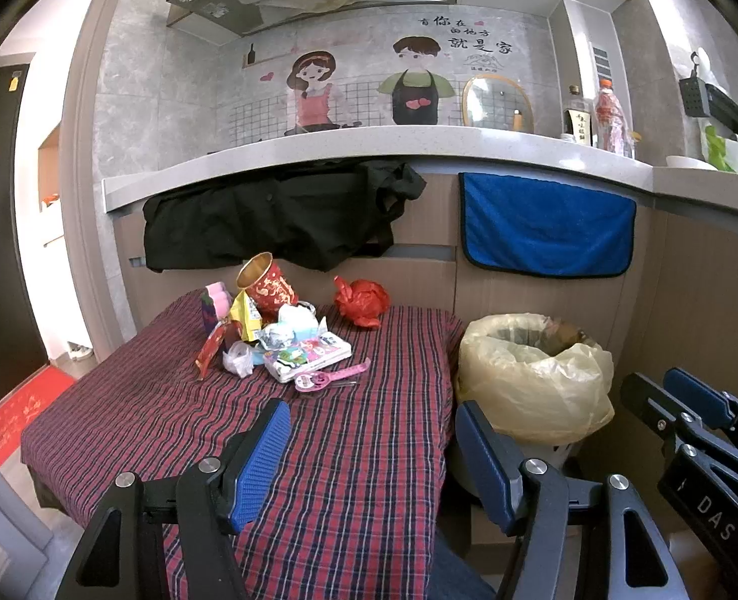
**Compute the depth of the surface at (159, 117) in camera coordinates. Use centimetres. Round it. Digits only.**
76

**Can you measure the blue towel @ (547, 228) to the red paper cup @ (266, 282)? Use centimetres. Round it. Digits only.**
47

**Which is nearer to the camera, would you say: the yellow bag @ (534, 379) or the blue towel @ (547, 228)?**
yellow bag

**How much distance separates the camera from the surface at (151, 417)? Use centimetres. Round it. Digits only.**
29

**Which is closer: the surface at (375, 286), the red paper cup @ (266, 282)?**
red paper cup @ (266, 282)

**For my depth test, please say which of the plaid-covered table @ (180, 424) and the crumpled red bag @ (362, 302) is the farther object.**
crumpled red bag

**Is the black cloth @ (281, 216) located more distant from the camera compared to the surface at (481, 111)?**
nope

